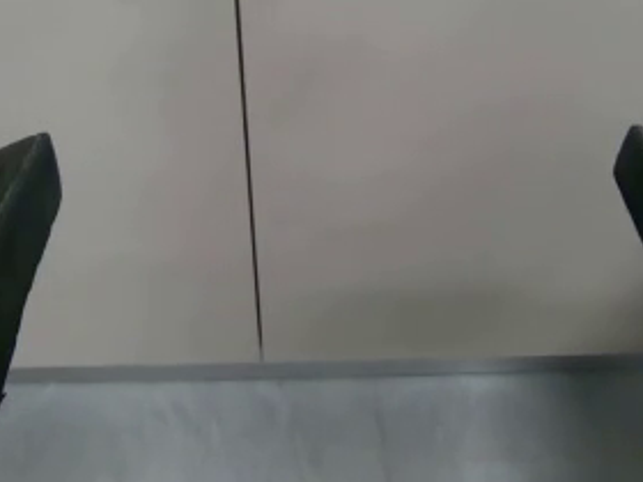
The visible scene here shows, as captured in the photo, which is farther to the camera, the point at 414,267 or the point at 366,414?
the point at 366,414

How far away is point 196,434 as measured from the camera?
0.820 m

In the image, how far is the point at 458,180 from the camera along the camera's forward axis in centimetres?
57.0

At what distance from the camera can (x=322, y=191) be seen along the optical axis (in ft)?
1.866

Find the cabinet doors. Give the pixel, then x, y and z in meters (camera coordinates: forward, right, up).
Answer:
(256, 44), at (0.467, -0.042, 0.124)

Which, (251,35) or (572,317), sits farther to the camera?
(572,317)

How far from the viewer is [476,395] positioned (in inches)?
34.04

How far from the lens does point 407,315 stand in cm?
69.7

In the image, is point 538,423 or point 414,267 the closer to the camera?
point 414,267

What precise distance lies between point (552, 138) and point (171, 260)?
0.310 metres

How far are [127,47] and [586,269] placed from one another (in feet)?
1.410

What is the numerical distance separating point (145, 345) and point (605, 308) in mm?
424

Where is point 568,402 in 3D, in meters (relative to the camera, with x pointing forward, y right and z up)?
(0.857, 0.270, -0.177)

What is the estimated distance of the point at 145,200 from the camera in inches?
22.08

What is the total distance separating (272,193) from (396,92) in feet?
0.411

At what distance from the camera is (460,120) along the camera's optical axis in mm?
527

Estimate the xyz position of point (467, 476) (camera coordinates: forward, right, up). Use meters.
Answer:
(0.804, 0.149, -0.242)

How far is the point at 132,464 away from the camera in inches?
31.24
